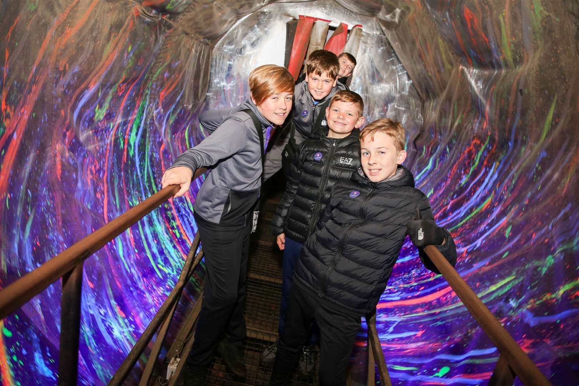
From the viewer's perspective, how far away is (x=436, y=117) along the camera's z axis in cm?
438

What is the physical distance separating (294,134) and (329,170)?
832 millimetres

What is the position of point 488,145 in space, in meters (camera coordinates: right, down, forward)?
(1.47, -0.35, 2.87)

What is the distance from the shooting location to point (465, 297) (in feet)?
3.68

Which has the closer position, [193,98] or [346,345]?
[346,345]

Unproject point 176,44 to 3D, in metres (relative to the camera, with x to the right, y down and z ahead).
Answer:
(-1.06, -1.39, 3.63)

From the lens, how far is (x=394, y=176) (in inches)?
68.4

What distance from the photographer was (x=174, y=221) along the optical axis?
3.74m

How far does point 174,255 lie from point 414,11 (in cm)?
329

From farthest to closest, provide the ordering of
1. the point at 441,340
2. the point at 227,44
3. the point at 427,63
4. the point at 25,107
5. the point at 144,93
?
the point at 227,44, the point at 427,63, the point at 144,93, the point at 441,340, the point at 25,107

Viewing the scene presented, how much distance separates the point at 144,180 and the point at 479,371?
2808mm

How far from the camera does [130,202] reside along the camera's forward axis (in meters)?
2.96

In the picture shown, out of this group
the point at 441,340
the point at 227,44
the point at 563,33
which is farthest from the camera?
the point at 227,44

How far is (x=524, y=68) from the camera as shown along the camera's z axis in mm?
2357

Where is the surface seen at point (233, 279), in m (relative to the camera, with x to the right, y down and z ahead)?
(-0.29, 0.44, 2.00)

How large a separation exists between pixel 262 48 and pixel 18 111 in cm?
474

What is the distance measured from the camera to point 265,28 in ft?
19.0

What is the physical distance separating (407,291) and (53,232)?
2.76 metres

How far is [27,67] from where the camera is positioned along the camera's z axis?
5.15 ft

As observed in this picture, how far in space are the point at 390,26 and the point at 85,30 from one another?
4.01m

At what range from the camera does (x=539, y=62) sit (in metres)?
2.16

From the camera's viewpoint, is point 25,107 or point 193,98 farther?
point 193,98

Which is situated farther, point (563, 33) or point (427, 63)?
point (427, 63)
